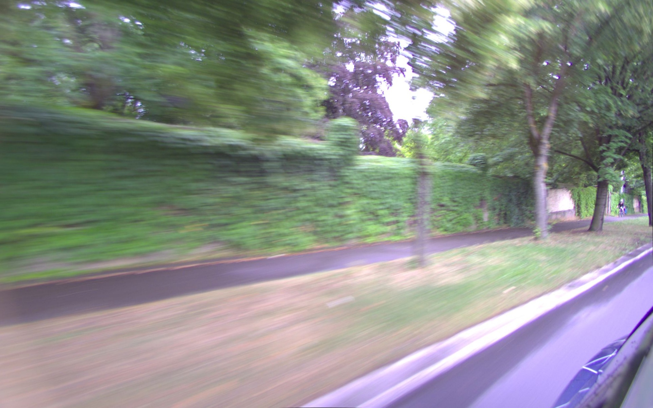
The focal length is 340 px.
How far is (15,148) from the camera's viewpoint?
4836 mm

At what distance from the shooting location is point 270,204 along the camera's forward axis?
7.56 meters

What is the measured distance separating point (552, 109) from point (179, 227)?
11401mm

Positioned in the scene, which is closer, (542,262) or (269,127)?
(269,127)

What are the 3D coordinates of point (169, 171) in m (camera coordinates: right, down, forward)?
(-2.86, -0.51, 6.31)

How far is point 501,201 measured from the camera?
16.4 meters

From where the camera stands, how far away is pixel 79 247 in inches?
214

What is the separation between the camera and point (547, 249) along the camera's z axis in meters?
8.85

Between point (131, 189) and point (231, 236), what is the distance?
2033 millimetres

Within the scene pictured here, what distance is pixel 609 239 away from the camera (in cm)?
1154

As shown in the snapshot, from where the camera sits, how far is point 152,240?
6076mm

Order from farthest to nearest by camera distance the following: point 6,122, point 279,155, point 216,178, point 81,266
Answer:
point 279,155, point 216,178, point 81,266, point 6,122

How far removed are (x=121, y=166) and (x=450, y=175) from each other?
11061 millimetres

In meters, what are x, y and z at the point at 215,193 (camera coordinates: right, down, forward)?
(-2.18, -0.13, 6.89)

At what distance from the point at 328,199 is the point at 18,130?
6179 mm

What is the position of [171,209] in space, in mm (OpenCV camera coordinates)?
(-2916, 183, 6537)

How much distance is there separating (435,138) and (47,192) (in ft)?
107

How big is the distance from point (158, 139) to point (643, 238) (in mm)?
16590

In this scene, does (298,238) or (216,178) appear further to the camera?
(298,238)

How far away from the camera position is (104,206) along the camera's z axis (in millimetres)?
5605

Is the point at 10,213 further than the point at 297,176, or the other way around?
the point at 297,176

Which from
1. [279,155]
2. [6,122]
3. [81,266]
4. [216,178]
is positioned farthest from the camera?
[279,155]

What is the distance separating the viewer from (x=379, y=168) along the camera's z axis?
10.2 metres
